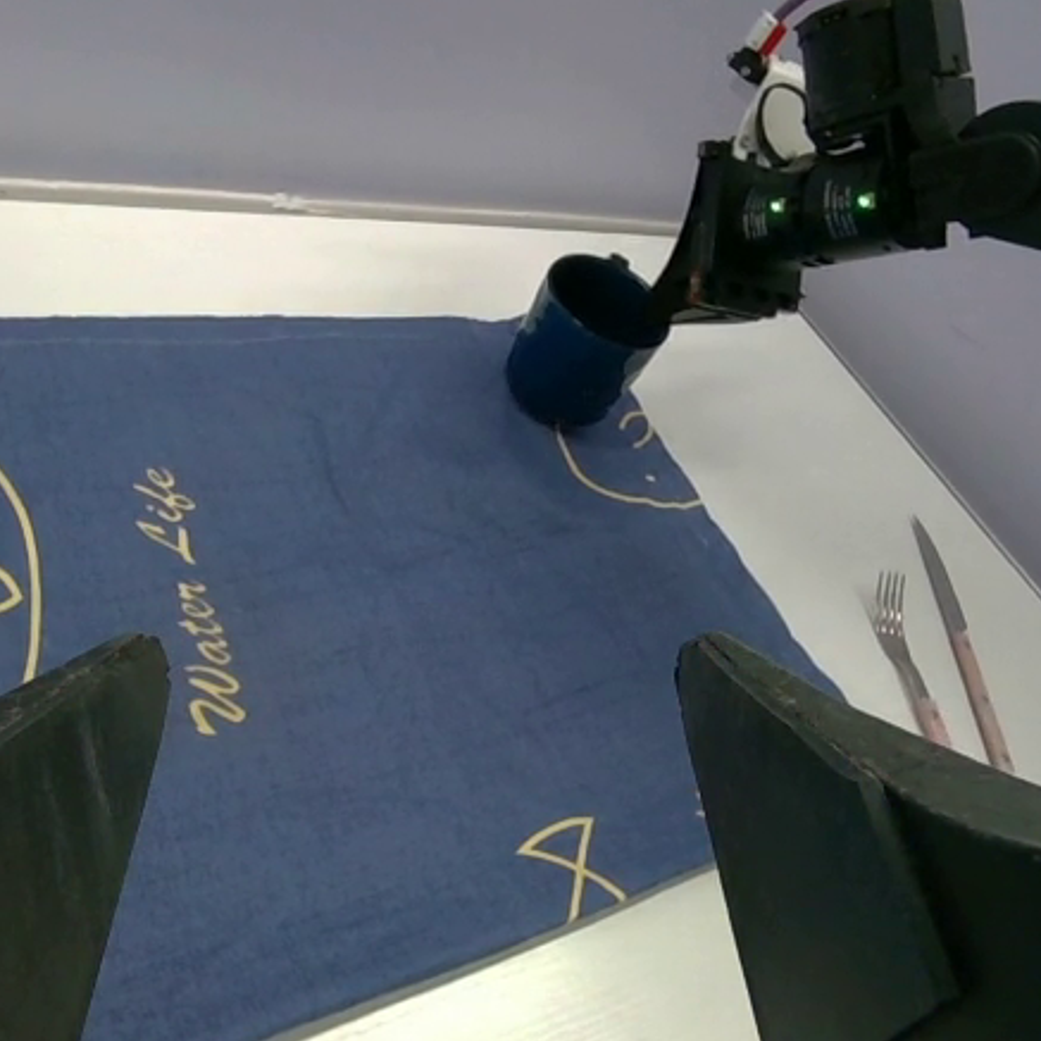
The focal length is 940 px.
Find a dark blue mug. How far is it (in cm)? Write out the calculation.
Position in the image: (587, 337)
Edges: (524, 410), (633, 272)
Apparent span = √((633 - 524)² + (410 - 272)²) = 176 px
Actual span ≈ 11.7 cm
Distance = focal length × actual span / apparent span = 940 × 11.7 / 176 = 62.5 cm
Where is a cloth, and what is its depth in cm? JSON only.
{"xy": [422, 603], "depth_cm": 52.2}
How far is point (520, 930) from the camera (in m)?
0.425
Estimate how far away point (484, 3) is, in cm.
68.4
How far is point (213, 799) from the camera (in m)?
0.416
